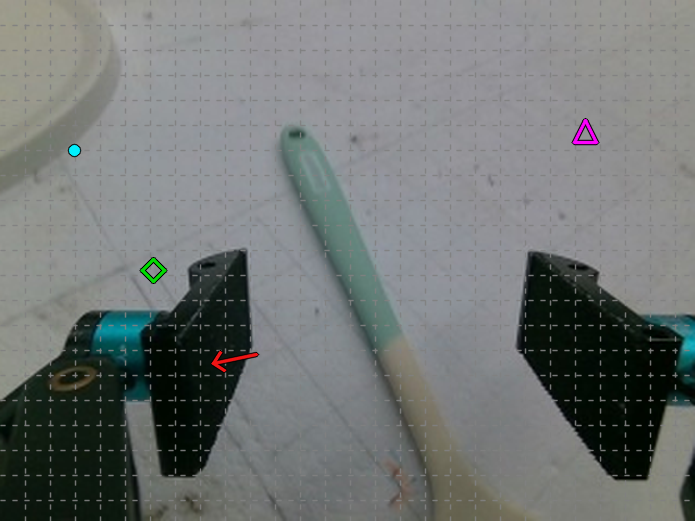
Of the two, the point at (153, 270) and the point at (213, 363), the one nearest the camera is the point at (213, 363).
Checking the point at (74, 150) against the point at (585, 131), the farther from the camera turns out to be the point at (585, 131).
